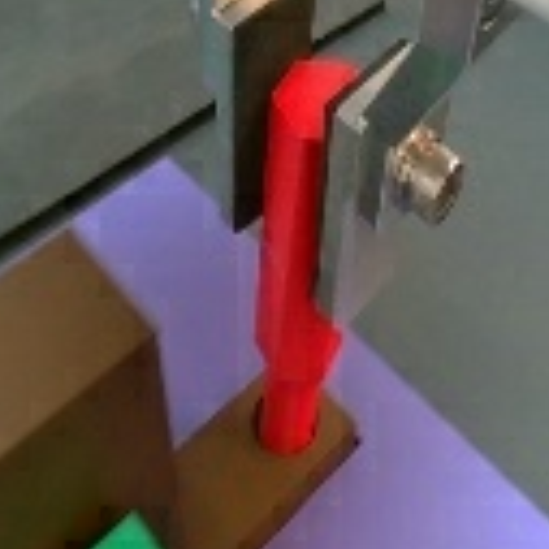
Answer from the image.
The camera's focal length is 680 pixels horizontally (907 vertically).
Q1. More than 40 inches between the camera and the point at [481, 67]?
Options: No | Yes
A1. No

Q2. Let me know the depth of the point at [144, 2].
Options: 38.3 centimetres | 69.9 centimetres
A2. 38.3 centimetres

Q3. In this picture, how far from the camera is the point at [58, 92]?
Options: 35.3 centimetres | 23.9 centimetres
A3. 35.3 centimetres

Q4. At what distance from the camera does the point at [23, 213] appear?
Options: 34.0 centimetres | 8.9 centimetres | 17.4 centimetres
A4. 34.0 centimetres

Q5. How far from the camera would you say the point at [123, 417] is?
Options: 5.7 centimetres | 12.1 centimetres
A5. 12.1 centimetres

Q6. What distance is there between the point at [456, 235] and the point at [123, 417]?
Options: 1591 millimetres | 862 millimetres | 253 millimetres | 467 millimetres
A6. 253 millimetres

